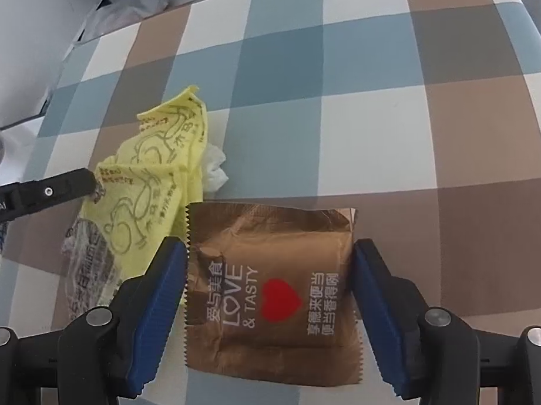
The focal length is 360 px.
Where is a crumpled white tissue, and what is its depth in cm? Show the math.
Location: (216, 170)
Edge pixels: (213, 144), (215, 191)
Apparent size = √((215 - 213)² + (191 - 144)²) = 47 px
True size ≈ 3.0 cm
Distance from the camera = focal length · true size / apparent size = 360 · 3.0 / 47 = 23.0 cm
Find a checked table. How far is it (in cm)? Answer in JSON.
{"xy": [466, 97], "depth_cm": 18.0}
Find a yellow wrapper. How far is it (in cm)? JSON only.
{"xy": [154, 179], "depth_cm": 19.9}
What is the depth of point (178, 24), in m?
0.313
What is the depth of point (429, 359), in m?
0.064
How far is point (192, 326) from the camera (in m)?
0.116
